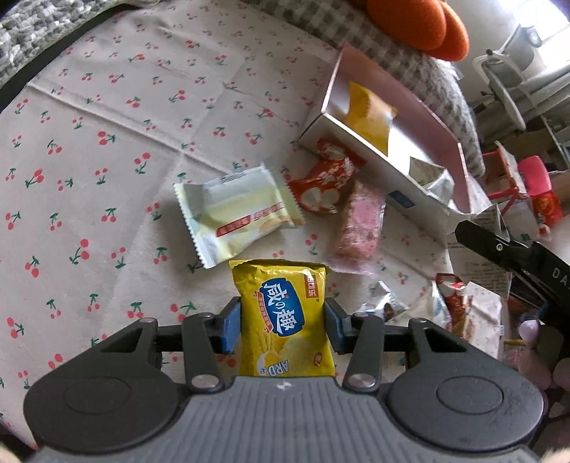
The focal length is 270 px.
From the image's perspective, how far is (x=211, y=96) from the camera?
0.720ft

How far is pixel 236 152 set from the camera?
0.215 metres

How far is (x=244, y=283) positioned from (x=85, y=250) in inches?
4.50

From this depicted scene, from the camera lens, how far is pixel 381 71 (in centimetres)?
30.7

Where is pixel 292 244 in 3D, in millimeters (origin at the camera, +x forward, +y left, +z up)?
(214, -8, -2)

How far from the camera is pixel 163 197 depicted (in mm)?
177

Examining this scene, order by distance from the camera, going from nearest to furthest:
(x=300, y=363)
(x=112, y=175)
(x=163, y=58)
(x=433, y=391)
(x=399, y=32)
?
(x=433, y=391)
(x=300, y=363)
(x=112, y=175)
(x=163, y=58)
(x=399, y=32)

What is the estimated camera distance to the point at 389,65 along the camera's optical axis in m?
0.351

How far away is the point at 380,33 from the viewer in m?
0.324

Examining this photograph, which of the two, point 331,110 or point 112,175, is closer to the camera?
point 112,175

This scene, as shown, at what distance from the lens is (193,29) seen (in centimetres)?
23.3

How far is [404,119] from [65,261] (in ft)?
1.515

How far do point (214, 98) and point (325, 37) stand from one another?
26.0 cm

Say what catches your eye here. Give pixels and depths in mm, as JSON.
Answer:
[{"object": "cherry cloth", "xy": [107, 143], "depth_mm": 165}, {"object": "yellow chip bag", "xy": [284, 321], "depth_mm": 123}]

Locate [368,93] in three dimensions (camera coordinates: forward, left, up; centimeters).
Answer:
(25.5, -9.8, 16.8)

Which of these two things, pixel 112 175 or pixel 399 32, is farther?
pixel 399 32

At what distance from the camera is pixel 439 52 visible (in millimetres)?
322

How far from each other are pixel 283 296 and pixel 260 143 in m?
0.156
